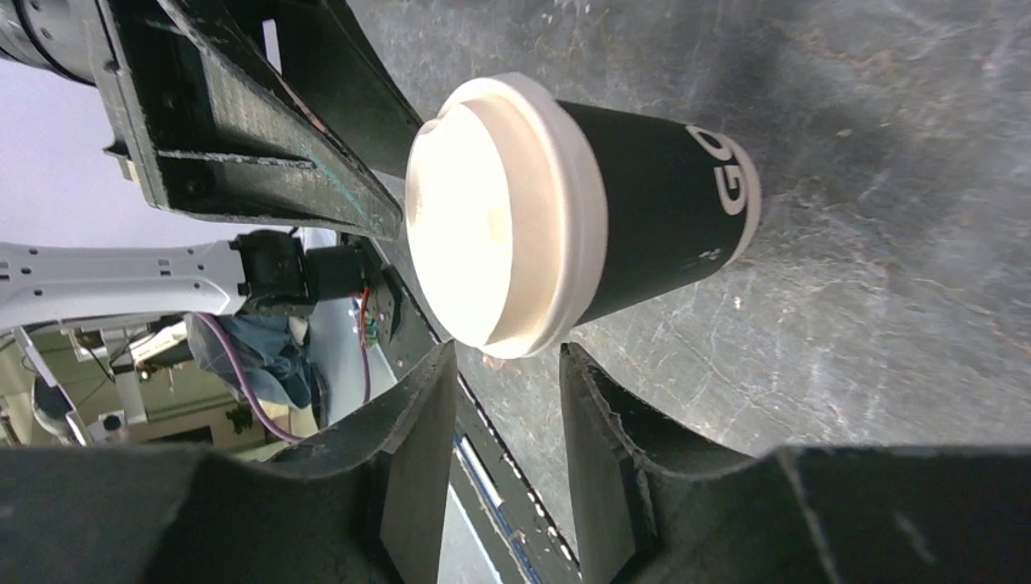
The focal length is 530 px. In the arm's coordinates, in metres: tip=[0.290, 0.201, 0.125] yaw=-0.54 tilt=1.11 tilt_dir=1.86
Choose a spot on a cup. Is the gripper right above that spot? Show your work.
Cup: pixel (581, 206)
Spot straight below the gripper: (520, 349)
Offset right in the picture ≈ 0.016 m
Offset up in the picture ≈ 0.042 m
Picture right, in the arm's axes = (cos(yaw), sin(yaw)) = (cos(-0.54), sin(-0.54)) = (0.858, -0.514)
Picture up, in the arm's axes = (-sin(yaw), cos(yaw)) = (0.514, 0.858)
Move = offset right × picture right + offset up × picture up = 0.016 × (0.858, -0.514) + 0.042 × (0.514, 0.858) = (0.035, 0.028) m
Goal = tip + move = (0.290, 0.201) + (0.035, 0.028) = (0.325, 0.229) m
Distance to move = √(0.035² + 0.028²) = 0.045 m
Lined up (within 0.02 m)? 0.045 ≥ 0.02, so no
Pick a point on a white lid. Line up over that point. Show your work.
White lid: pixel (506, 209)
Spot straight below the gripper: (520, 349)
Offset right in the picture ≈ 0.009 m (as if seen from straight overhead; perspective puts the point's pixel left of the landing spot)
Offset up in the picture ≈ 0.041 m
Picture right, in the arm's axes = (cos(yaw), sin(yaw)) = (cos(-0.54), sin(-0.54)) = (0.858, -0.514)
Picture up, in the arm's axes = (-sin(yaw), cos(yaw)) = (0.514, 0.858)
Move = offset right × picture right + offset up × picture up = 0.009 × (0.858, -0.514) + 0.041 × (0.514, 0.858) = (0.029, 0.031) m
Goal = tip + move = (0.290, 0.201) + (0.029, 0.031) = (0.319, 0.232) m
Distance to move = √(0.029² + 0.031²) = 0.042 m
Already lined up (within 0.02 m)? 0.042 ≥ 0.02, so no
